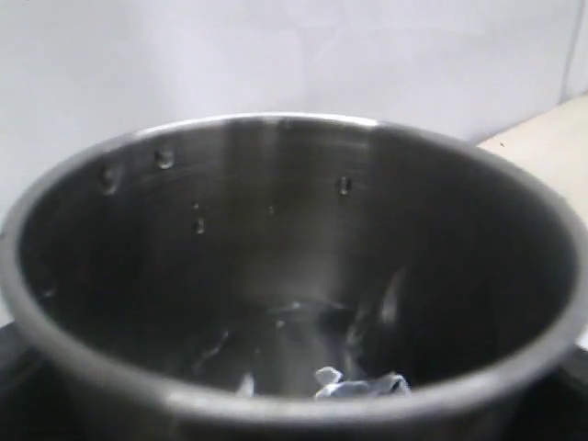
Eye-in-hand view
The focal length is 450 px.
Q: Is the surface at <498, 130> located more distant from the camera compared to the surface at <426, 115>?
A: Yes
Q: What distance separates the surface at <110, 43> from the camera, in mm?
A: Depth: 314 mm.
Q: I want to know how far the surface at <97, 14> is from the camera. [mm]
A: It's roughly 303 mm from the lens.
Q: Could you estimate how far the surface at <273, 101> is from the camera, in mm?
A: Roughly 403 mm from the viewpoint.
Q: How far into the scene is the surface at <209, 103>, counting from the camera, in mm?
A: 370 mm, roughly.
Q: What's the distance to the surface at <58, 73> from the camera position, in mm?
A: It's about 303 mm away.
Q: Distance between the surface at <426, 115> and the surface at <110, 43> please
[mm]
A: approx 349 mm
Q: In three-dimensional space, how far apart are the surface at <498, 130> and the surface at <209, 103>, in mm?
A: Approximately 427 mm.
